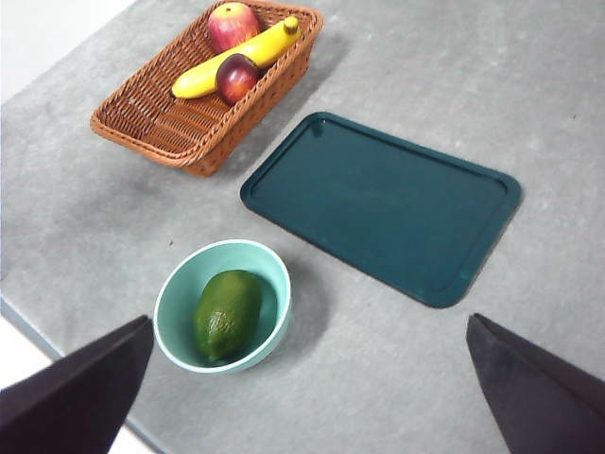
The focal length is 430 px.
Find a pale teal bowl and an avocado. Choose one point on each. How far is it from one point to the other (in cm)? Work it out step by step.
Pale teal bowl: at (175, 285), depth ~ 38.2 cm
Avocado: at (228, 313), depth ~ 36.1 cm
Difference across the image ~ 5.5 cm
Depth difference = 38.2 - 36.1 = 2.1 cm
Straight-line distance = sqrt(difference across the image**2 + depth difference**2) = sqrt(5.5**2 + 2.1**2) = 5.9 cm
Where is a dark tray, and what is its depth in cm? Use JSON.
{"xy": [383, 202], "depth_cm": 44.3}
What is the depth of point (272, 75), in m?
0.504
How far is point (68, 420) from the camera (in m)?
0.087
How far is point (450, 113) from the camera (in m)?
0.497
